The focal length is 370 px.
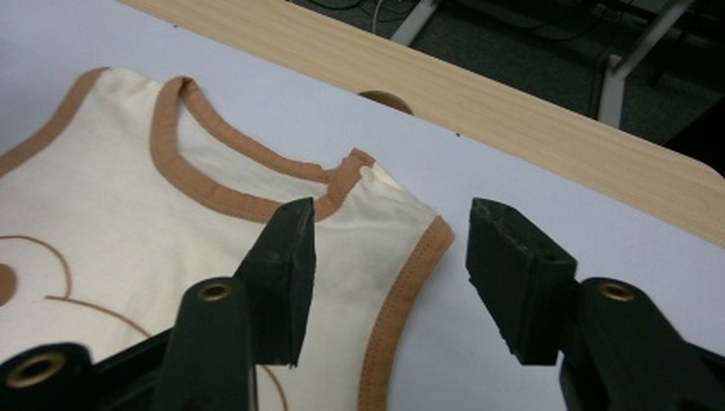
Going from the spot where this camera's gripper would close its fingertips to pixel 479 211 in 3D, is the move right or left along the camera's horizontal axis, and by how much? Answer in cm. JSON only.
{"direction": "right", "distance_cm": 2.1}

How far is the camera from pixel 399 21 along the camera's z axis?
139.0 centimetres

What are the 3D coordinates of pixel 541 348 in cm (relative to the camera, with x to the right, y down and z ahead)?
(3.6, 2.9, 7.4)

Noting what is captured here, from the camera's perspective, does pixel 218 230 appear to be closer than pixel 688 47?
Yes

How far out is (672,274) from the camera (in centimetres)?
18.8

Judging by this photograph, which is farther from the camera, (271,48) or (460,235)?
(271,48)

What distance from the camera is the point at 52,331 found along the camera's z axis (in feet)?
0.468

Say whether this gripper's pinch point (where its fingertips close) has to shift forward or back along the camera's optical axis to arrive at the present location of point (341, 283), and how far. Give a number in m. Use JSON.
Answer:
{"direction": "forward", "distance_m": 0.053}

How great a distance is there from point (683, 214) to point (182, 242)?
300 millimetres

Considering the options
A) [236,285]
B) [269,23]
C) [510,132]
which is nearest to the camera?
[236,285]

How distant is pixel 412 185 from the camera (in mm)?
198

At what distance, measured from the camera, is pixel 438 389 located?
14.8 cm

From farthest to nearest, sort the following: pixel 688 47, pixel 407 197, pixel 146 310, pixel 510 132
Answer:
1. pixel 688 47
2. pixel 510 132
3. pixel 407 197
4. pixel 146 310

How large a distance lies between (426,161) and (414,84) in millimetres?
96

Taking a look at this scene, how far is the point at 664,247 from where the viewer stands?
0.196m

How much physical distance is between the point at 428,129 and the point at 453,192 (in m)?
0.044

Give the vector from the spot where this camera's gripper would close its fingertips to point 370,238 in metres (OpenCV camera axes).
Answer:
(-0.005, 0.010, 0.066)

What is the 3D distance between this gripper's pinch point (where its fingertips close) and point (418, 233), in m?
0.072

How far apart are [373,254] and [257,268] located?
0.356 feet

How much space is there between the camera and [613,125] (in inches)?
47.06

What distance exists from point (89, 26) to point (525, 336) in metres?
0.300

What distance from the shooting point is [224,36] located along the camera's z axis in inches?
11.03

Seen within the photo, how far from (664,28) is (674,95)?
0.316m

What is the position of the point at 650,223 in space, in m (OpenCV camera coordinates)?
(0.159, 0.010, 0.203)

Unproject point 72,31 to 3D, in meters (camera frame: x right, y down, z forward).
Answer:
(-0.182, -0.109, 0.233)

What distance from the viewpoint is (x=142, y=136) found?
0.196 m

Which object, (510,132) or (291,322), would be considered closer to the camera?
(291,322)
